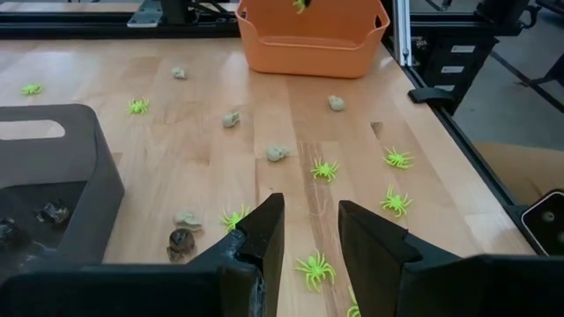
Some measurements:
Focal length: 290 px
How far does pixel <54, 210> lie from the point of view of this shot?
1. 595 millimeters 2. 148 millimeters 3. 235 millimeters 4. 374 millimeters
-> 3
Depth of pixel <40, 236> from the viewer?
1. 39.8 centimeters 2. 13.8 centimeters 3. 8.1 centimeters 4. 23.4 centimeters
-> 4
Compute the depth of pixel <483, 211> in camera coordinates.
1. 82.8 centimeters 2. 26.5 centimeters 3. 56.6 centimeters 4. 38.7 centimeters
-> 2
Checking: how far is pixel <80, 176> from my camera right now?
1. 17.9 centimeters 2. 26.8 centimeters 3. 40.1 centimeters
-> 2
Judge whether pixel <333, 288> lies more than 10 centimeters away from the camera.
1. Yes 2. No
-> 1
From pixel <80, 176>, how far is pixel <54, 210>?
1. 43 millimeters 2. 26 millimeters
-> 1
